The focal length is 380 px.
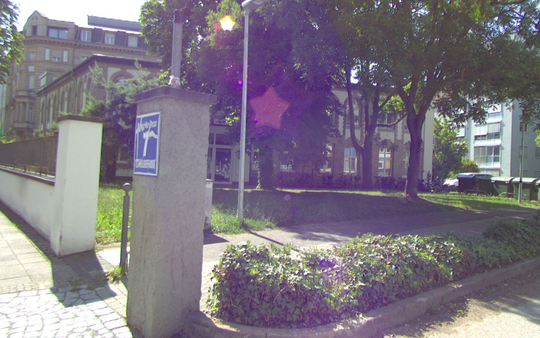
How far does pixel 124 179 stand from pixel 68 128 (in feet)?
64.2

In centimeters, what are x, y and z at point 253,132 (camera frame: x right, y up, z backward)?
(-60, 128, -1406)

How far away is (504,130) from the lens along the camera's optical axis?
168 feet

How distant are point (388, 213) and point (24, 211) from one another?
9293 mm

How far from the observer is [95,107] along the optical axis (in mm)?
19503

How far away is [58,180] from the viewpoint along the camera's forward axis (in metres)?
5.62

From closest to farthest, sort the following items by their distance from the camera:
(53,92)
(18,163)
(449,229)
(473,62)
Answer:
(473,62) < (449,229) < (18,163) < (53,92)

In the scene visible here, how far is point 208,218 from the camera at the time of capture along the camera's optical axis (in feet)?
24.3

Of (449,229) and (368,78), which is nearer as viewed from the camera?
(368,78)

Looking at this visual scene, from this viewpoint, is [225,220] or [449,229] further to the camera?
[449,229]

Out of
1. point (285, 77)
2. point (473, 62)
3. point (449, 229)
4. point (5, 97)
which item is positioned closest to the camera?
point (473, 62)

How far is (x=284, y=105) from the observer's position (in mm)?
13473

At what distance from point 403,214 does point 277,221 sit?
473cm

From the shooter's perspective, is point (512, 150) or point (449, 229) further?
point (512, 150)

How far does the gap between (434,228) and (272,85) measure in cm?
771

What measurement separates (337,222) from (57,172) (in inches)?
244

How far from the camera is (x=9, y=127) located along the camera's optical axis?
179ft

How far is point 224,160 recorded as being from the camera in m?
32.0

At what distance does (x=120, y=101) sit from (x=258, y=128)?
9.32 metres

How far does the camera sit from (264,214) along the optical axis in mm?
8995

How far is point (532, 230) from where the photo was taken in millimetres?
6794

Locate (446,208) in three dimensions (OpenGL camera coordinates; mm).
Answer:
(6157, -1333, -13393)

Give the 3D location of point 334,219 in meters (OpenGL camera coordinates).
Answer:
(1.64, -1.23, -9.74)
